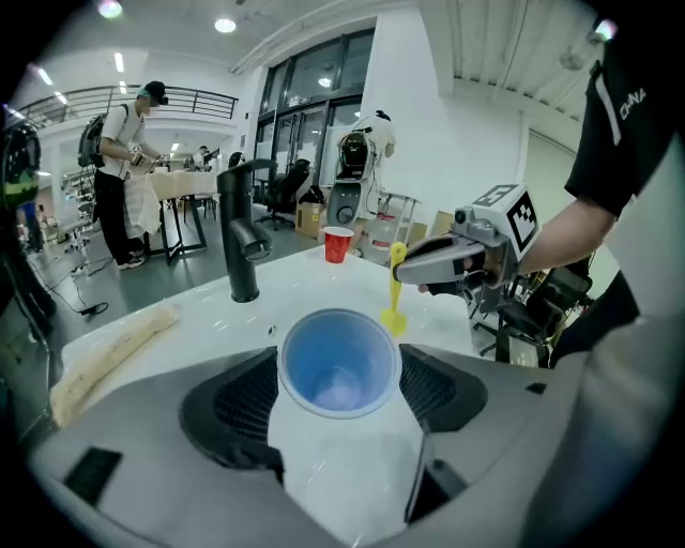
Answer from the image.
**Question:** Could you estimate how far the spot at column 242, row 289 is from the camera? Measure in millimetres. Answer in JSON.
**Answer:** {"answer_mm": 219}

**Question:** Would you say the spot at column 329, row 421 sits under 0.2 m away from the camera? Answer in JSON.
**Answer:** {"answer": true}

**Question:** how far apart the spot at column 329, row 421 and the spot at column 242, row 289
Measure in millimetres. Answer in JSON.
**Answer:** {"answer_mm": 204}

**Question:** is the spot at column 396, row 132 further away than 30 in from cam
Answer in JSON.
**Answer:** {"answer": true}

